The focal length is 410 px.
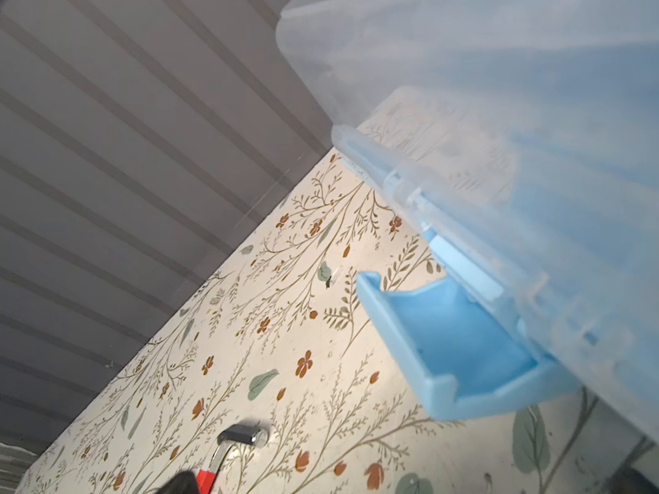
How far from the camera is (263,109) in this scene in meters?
0.477

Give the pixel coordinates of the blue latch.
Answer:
[451,347]

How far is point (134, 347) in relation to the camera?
0.613 metres

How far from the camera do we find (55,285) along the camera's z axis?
55.1 cm

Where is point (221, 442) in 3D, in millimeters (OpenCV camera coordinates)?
(-67, 119, 285)

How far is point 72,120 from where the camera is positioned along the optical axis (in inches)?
18.27

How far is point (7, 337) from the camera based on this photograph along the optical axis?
578 mm

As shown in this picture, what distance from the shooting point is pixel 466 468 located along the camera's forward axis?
154mm

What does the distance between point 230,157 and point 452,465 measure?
414 millimetres

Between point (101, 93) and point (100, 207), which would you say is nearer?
point (101, 93)

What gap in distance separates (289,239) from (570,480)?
315mm

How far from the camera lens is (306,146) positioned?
0.503 meters

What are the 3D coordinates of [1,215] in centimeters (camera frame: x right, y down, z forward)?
(-33.3, -3.0, 50.3)

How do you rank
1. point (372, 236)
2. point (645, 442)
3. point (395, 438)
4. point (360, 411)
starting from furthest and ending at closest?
1. point (372, 236)
2. point (360, 411)
3. point (395, 438)
4. point (645, 442)

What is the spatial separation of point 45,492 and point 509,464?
1.831 ft

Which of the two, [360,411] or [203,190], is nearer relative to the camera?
[360,411]

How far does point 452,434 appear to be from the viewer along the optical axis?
0.167m

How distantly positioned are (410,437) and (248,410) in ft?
0.487
